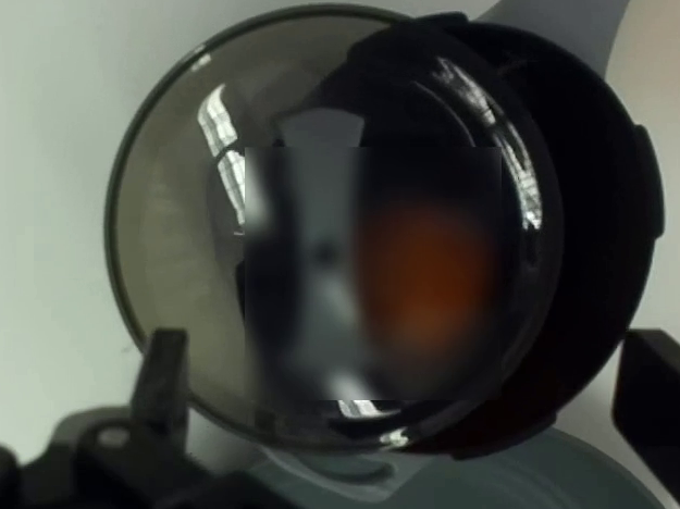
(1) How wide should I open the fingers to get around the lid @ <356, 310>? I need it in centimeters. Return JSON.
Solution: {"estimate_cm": 11.1}
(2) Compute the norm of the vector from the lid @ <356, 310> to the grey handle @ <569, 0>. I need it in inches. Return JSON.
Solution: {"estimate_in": 3.9}
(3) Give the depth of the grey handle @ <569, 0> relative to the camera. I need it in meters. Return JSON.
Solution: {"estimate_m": 0.207}
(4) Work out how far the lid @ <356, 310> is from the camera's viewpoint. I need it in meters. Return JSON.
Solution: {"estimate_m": 0.188}
